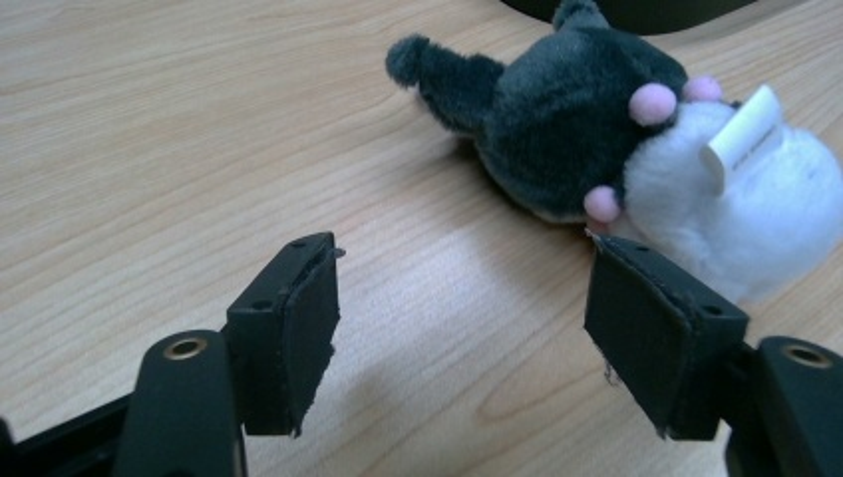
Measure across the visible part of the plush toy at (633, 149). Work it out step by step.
Actual span ≈ 11.0 cm
Edges: (480, 56), (818, 262)
Span in the image = sqrt((818 - 480)^2 + (262 - 56)^2) = 396 px
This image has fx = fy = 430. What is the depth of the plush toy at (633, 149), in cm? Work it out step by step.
Depth = focal length * actual span / span in the image = 430 * 11.0 / 396 = 11.9 cm
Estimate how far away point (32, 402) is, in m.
0.119
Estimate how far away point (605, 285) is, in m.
0.091
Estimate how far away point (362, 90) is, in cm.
19.5
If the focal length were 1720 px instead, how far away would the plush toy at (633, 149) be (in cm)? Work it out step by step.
Depth = focal length * actual span / span in the image = 1720 * 11.0 / 396 = 47.8 cm
